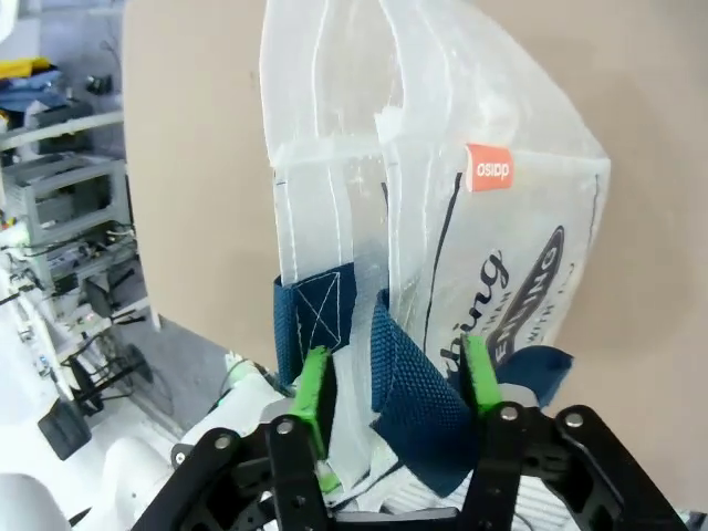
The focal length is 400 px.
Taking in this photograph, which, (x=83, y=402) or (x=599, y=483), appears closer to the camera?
(x=599, y=483)

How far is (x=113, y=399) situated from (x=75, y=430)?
0.80 meters

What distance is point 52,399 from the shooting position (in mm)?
2072

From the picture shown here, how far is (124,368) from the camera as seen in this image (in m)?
2.79

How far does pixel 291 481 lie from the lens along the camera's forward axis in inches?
3.09

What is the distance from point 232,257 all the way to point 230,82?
0.23 m

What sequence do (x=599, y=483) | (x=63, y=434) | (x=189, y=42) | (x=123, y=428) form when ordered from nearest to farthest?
(x=599, y=483) < (x=189, y=42) < (x=63, y=434) < (x=123, y=428)

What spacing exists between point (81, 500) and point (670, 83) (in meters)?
3.27

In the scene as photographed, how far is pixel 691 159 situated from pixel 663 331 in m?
0.16

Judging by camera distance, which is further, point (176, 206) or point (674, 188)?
point (176, 206)

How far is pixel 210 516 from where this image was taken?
78 mm

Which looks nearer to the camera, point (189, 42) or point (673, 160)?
point (673, 160)

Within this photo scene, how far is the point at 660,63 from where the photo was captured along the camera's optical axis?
0.23m

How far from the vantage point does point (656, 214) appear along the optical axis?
0.901 ft

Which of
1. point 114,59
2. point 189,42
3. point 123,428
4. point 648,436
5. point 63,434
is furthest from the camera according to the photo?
point 123,428

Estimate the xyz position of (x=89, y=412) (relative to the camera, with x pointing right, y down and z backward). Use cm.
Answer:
(-227.1, 117.1, -269.6)

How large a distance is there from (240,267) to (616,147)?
1.476 ft

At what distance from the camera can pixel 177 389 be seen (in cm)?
237.0

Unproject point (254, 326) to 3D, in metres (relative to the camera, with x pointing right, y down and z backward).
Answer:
(-0.144, 0.074, -0.534)

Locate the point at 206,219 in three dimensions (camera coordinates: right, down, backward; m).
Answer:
(-0.210, -0.072, -0.520)

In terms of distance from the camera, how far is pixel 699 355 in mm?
279

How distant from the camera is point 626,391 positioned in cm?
32.5

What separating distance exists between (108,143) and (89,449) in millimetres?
2245
